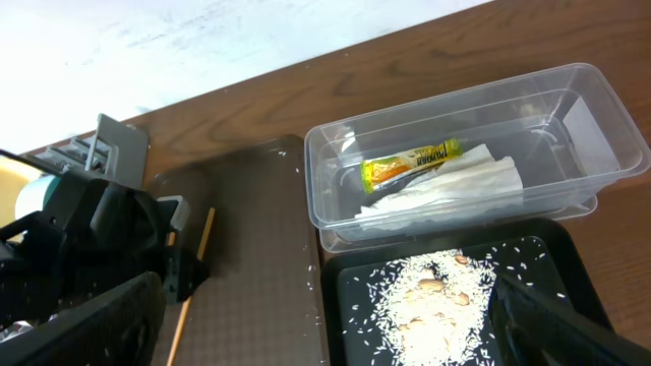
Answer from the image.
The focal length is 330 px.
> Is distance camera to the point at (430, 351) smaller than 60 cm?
Yes
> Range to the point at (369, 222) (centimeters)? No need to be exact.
37 cm
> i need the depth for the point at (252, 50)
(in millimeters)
565 mm
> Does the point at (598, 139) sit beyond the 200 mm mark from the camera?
Yes
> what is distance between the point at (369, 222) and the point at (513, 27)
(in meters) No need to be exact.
0.39 m
